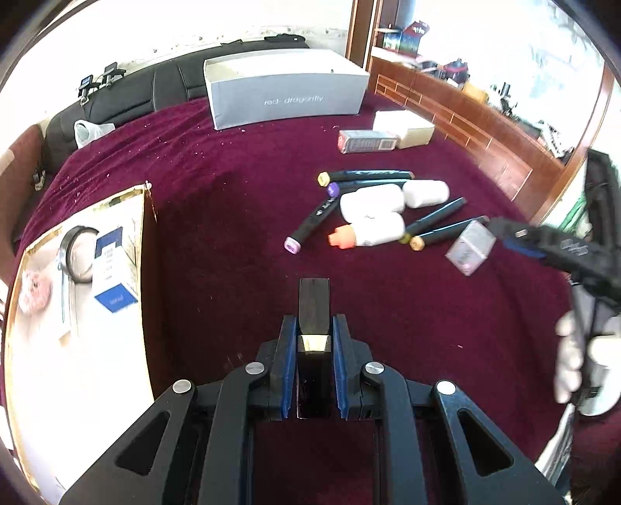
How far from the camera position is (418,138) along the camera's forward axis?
1.147 feet

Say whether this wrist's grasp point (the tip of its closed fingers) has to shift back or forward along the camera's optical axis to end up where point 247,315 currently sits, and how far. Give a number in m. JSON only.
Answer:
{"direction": "forward", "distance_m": 0.043}

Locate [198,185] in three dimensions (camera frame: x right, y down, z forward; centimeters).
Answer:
(-13.6, -9.3, 25.3)

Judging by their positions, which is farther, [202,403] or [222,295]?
[222,295]

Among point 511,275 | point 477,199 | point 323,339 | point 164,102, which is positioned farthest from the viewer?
point 164,102

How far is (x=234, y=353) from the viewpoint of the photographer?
0.156 meters

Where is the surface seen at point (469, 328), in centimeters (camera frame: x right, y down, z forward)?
(14.5, 6.0, 17.7)

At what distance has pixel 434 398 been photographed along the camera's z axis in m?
0.062

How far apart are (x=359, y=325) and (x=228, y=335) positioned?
0.099 metres

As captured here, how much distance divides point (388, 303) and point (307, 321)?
9.9 cm

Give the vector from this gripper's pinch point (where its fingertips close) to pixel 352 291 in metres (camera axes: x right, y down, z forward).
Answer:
(0.034, -0.012, 0.061)

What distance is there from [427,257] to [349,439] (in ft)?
0.591

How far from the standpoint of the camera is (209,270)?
0.627ft

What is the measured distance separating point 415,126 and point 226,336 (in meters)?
0.409

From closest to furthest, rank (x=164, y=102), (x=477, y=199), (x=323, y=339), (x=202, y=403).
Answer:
1. (x=202, y=403)
2. (x=323, y=339)
3. (x=477, y=199)
4. (x=164, y=102)

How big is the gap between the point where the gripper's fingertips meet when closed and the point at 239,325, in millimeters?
66

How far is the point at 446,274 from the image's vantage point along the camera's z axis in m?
0.210

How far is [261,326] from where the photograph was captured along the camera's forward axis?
0.170m

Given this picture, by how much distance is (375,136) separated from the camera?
30.9cm

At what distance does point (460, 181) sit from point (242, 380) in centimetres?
40.0

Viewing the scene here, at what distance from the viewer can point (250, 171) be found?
27.3cm

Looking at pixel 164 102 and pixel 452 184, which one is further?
pixel 164 102

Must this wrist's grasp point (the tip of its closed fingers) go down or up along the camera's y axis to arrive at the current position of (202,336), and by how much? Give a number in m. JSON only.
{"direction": "down", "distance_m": 0.020}

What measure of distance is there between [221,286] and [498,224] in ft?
0.798

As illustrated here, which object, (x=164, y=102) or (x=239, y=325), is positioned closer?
(x=239, y=325)

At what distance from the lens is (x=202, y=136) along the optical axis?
32.5 centimetres

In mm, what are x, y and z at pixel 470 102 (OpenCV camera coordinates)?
(614, -617, 603)
